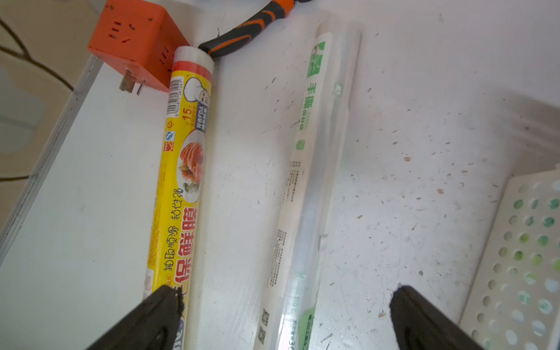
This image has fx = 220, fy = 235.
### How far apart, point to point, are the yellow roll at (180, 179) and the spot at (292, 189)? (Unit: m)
0.106 m

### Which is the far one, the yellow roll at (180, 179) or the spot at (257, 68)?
the spot at (257, 68)

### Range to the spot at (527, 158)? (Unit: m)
0.225 m

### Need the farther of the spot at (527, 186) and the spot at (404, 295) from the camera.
the spot at (527, 186)

